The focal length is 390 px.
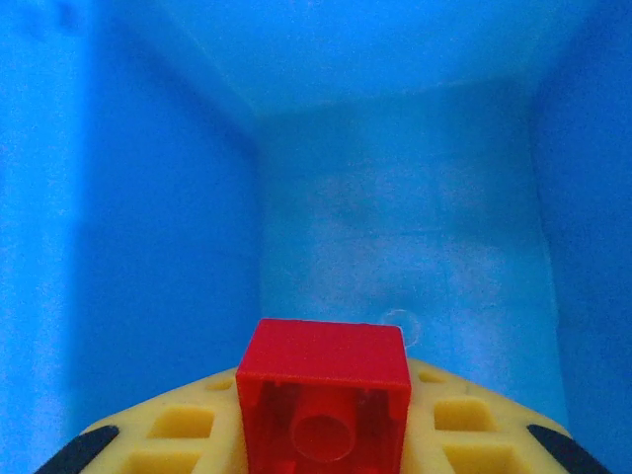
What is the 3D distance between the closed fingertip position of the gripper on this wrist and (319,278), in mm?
86

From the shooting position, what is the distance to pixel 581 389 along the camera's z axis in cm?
13.6

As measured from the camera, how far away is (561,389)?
0.150 m

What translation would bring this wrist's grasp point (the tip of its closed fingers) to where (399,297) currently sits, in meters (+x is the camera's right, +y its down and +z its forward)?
(0.035, -0.009, 0.076)

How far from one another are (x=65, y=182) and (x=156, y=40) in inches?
2.40

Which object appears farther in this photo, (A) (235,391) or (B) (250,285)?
(B) (250,285)

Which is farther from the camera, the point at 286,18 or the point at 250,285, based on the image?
the point at 250,285

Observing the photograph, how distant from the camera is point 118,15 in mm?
104

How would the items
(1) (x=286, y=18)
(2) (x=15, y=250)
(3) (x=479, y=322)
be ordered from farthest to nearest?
(3) (x=479, y=322)
(1) (x=286, y=18)
(2) (x=15, y=250)

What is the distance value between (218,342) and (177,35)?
4.23 inches

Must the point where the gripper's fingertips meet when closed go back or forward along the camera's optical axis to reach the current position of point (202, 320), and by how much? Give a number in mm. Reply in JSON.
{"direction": "forward", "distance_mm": 40}

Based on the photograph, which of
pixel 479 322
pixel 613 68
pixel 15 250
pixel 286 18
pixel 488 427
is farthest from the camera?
pixel 479 322

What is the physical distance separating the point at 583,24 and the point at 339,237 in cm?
11.5

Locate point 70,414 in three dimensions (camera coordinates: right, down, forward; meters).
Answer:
(-0.052, 0.037, 0.081)

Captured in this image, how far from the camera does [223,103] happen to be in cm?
15.8

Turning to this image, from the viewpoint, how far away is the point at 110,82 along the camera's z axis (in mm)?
100

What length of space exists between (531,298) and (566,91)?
80 millimetres

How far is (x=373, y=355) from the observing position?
0.229ft

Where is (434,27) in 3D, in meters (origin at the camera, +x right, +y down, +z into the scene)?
(0.042, -0.075, 0.137)

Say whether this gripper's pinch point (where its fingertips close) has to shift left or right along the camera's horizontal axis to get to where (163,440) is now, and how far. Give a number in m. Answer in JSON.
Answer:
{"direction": "left", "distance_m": 0.025}

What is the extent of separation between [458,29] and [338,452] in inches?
5.56

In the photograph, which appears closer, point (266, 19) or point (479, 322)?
point (266, 19)

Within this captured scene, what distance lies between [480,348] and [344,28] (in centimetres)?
13.6

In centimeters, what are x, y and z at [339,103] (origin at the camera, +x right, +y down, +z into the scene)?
(1.0, -6.4, 18.4)

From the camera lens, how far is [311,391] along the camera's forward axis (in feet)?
0.214

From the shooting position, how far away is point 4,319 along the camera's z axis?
0.266 feet

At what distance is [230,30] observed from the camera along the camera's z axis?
13.5cm
